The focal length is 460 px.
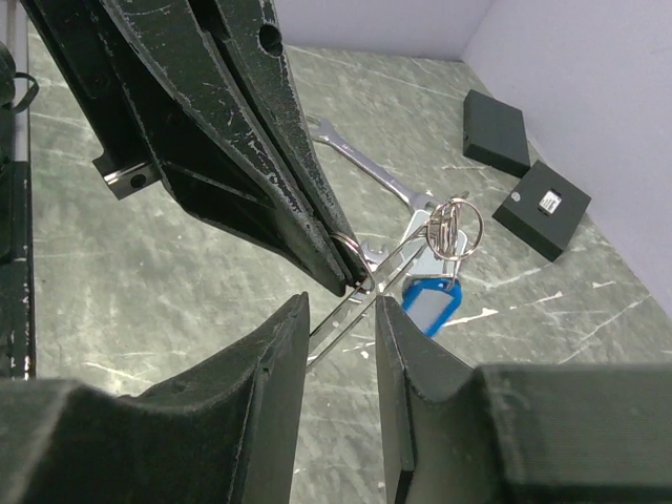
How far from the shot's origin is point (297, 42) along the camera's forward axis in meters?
0.74

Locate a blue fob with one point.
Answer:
(429, 299)

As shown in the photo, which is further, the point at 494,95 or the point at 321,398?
the point at 494,95

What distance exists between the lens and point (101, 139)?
0.17 metres

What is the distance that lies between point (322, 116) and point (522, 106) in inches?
14.99

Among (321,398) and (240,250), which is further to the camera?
(240,250)

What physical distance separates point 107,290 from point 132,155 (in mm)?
257

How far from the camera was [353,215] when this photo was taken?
53.1 cm

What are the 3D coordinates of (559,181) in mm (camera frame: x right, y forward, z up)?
(335, 662, 106)

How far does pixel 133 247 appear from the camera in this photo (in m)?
0.43

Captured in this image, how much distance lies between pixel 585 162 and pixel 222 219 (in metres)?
0.68

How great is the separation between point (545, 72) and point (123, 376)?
0.74 metres

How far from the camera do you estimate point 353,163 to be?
0.59m

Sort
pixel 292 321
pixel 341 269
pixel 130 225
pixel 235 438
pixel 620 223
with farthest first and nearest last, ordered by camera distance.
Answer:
pixel 620 223, pixel 130 225, pixel 341 269, pixel 292 321, pixel 235 438

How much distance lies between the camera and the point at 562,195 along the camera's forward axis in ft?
2.11

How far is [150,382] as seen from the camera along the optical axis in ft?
1.18

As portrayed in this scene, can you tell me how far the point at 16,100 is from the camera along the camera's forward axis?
48.5 cm

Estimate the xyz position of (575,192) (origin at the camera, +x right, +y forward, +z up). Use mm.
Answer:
(358, 657, 88)
